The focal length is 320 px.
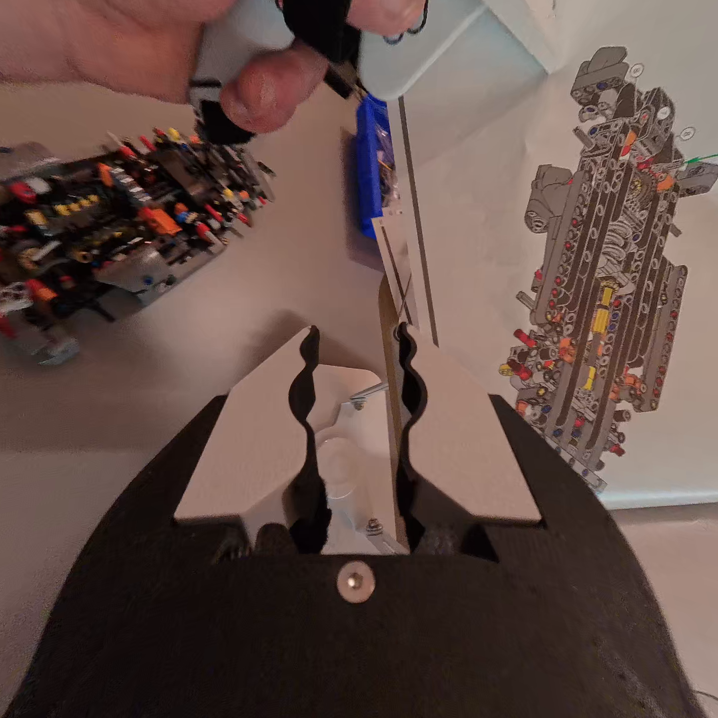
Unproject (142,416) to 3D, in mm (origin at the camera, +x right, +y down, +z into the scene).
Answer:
(-174, 46, 259)

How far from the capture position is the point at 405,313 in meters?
0.202

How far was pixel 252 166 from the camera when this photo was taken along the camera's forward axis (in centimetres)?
33.7

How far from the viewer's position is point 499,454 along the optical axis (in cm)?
7.5

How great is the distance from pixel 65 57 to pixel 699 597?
0.354 meters

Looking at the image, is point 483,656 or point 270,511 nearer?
point 483,656

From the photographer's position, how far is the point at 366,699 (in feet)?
0.128

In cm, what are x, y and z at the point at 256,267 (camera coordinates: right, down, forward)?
(-11.3, -10.1, 35.4)

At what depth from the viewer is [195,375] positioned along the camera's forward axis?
0.949ft

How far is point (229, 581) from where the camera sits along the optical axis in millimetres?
49

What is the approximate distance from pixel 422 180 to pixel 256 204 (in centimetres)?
28.0

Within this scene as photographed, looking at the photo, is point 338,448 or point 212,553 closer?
point 212,553

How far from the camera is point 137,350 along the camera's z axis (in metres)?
0.266

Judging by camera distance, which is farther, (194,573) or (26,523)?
(26,523)

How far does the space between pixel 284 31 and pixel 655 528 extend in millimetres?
283

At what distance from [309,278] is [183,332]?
0.525 feet

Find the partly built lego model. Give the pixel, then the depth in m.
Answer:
(100, 224), 0.246 m

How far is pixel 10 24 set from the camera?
0.354 feet
